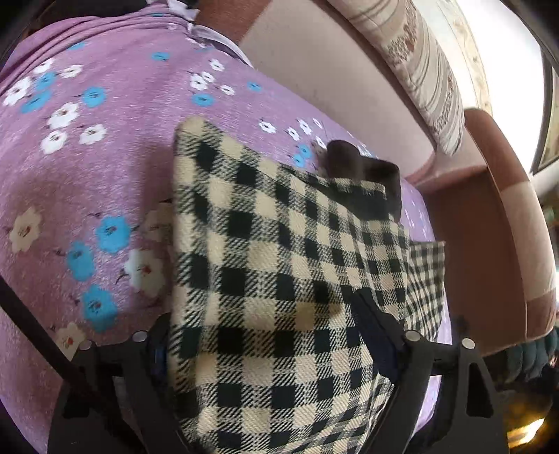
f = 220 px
In this image, the depth of the point at (x=374, y=128) is roughly 41.7 centimeters.
The distance between the camera and the point at (x=346, y=227) comes out to 17.0 centimeters.
Looking through the camera, the point at (x=299, y=272) is about 11.8 centimeters away.
Between the point at (x=317, y=89) and the point at (x=226, y=138), the more distant from the lens is the point at (x=317, y=89).
The point at (x=287, y=227) has a depth from the camera of 12.5 centimeters.
